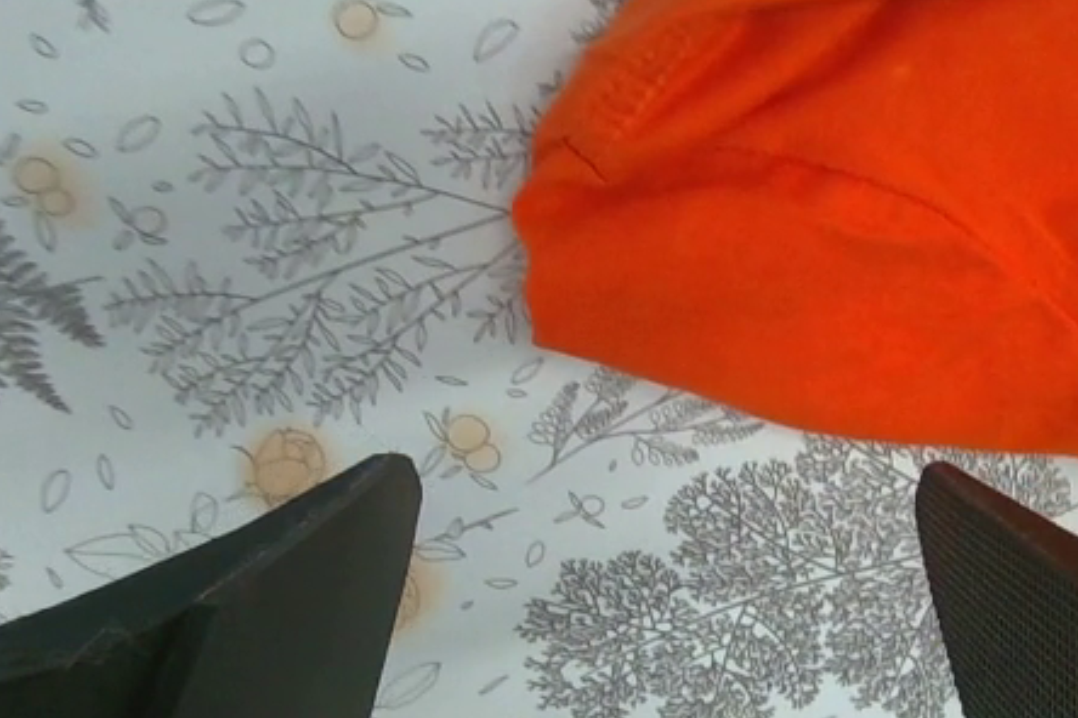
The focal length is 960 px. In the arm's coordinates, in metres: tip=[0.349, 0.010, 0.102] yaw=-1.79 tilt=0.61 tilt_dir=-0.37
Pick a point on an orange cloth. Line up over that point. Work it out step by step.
Orange cloth: at (1030, 124)
Spot straight below the gripper: (630, 362)
Error right in the picture ≈ 0.087 m
Error up in the picture ≈ 0.053 m
Picture right, in the arm's axes = (cos(yaw), sin(yaw)) = (cos(-1.79), sin(-1.79)) = (-0.217, -0.976)
Picture up, in the arm's axes = (-sin(yaw), cos(yaw)) = (0.976, -0.217)
Move = error right · picture right + error up · picture up = 0.087 · (-0.217, -0.976) + 0.053 · (0.976, -0.217) = (0.033, -0.096) m
Target = tip + move = (0.349, 0.010) + (0.033, -0.096) = (0.382, -0.086) m
Length of the move = √(0.033² + (-0.096)²) = 0.102 m
Lined up before the move (within 0.02 m)? 0.102 ≥ 0.02, so no
